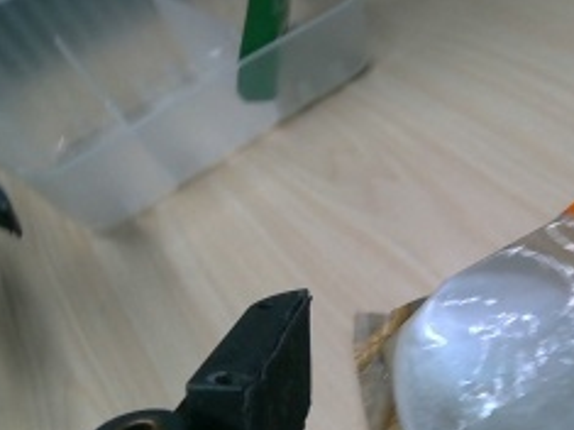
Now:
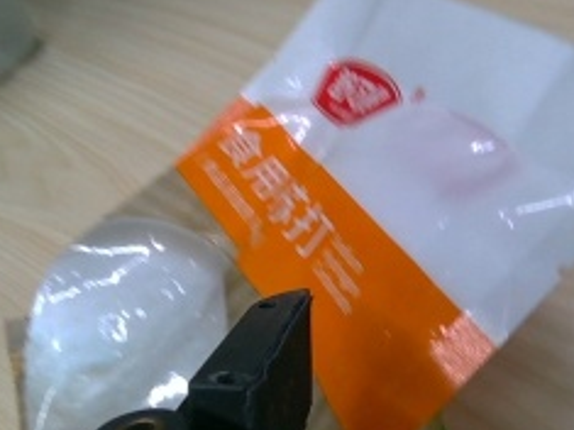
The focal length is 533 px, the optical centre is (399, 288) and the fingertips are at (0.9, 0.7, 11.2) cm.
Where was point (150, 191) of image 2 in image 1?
[544, 230]
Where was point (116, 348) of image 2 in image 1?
[510, 372]
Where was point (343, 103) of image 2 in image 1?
out of view
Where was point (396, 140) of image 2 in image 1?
out of view
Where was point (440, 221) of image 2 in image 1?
out of view
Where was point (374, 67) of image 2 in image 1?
out of view
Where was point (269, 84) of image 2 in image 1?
out of view
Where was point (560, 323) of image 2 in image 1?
out of view
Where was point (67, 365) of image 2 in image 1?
[462, 376]
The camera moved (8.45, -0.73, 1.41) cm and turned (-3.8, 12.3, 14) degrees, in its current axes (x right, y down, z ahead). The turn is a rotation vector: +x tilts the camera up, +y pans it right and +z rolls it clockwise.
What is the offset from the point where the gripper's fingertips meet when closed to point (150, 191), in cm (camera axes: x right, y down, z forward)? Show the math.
Match in image 1: (544, 230)
Lens distortion: small
Corrected for the turn = (544, 230) rotated by (3.8, -12.3, -14) degrees = (406, 177)
Shift in x = 406 − 150 = 256 px
Pixels from centre = 406 − 399 = 7 px
Depth = (focal length × move right − pixels from centre × move ahead) ÷ shift = (533 × 8.45 − 7 × 1.41) ÷ 256 = (4503.85 − 9.87) ÷ 256 = 4493.98 ÷ 256 = 17.6 cm
Right of the camera = (x − centre x) × depth ÷ focal length = (150 − 399) × 17.6 ÷ 533 = -8.2 cm
Down from the camera = (y − centre y) × depth ÷ focal length = (191 − 288) × 17.6 ÷ 533 = -3.2 cm
From the fingertips = (right, down, depth) − fingertips = (-8.2, -3.2, 17.6) − (0.9, 0.7, 11.2) = (-9.1, -3.9, 6.4) cm
Would the fingertips close on that exact spot? no
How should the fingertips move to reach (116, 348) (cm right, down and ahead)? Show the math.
Match in image 1: (510, 372)
Lens distortion: small
Corrected for the turn = (510, 372) rotated by (3.8, -12.3, -14) degrees = (407, 320)
Shift in x = 407 − 116 = 291 px
Pixels from centre = 407 − 399 = 8 px
Depth = (focal length × move right − pixels from centre × move ahead) ÷ shift = (533 × 8.45 − 8 × 1.41) ÷ 291 = (4503.85 − 11.28) ÷ 291 = 4492.57 ÷ 291 = 15.4 cm
Right of the camera = (x − centre x) × depth ÷ focal length = (116 − 399) × 15.4 ÷ 533 = -8.2 cm
Down from the camera = (y − centre y) × depth ÷ focal length = (348 − 288) × 15.4 ÷ 533 = 1.7 cm
From the fingertips = (right, down, depth) − fingertips = (-8.2, 1.7, 15.4) − (0.9, 0.7, 11.2) = (-9.1, 1.0, 4.2) cm
Would the fingertips close on that exact spot? no
